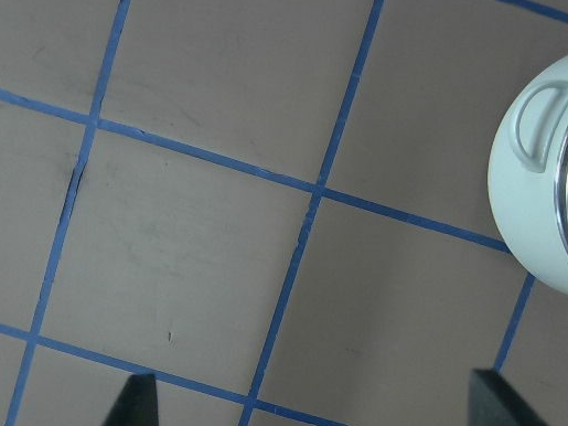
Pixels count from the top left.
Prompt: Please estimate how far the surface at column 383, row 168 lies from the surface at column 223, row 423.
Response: Taking depth into account, the surface at column 383, row 168 and the surface at column 223, row 423 are 0.317 m apart.

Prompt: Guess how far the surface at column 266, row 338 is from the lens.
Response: The surface at column 266, row 338 sits 0.538 m from the camera.

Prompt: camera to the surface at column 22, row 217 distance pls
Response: Along the camera's viewing axis, the surface at column 22, row 217 is 0.515 m out.

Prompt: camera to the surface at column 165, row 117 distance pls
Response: From the look of it, the surface at column 165, row 117 is 0.505 m from the camera.

